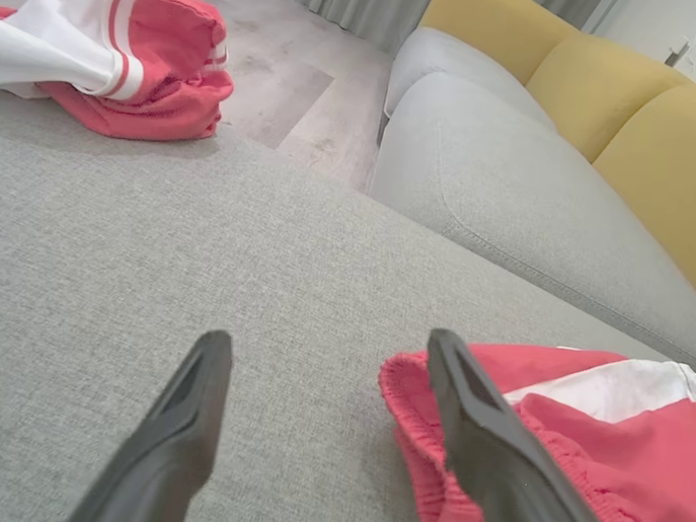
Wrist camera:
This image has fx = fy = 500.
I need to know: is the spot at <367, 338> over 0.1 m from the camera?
Yes
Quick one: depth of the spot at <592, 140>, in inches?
66 in
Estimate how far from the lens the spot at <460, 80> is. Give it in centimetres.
149 cm
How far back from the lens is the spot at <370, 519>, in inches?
7 in
